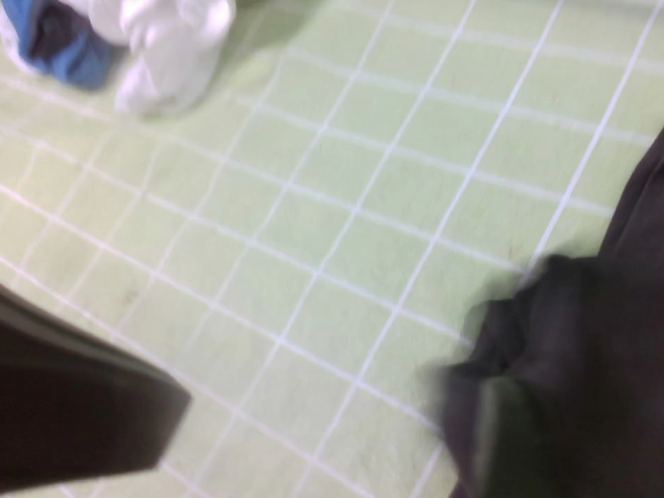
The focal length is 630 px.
**Question:** Give me the range from the camera to pixel (577, 445). (Unit: mm) A rough figure will do.
**Answer:** approx. 237mm

**Question:** What distance is there between pixel (516, 351) and pixel (376, 308)? (Unit: mm) A rough figure will do.
**Answer:** approx. 72mm

**Question:** Where along the depth axis is pixel (376, 308), counting from the camera? (Unit: mm) A rough figure will do.
**Answer:** approx. 307mm

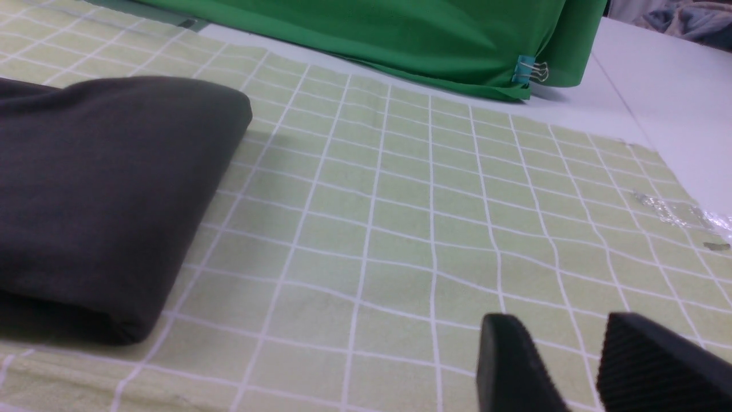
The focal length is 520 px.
**Question:** Give me the range from the camera to pixel (199, 35). (Unit: mm) A rough figure will do.
**Answer:** approx. 597mm

**Question:** What distance is there between pixel (633, 248) and pixel (199, 35)? (Unit: mm) A rough figure will do.
**Answer:** approx. 506mm

**Question:** Where along the depth axis is pixel (673, 50), counting from the camera? (Unit: mm) A rough figure will do.
**Answer:** approx. 1149mm

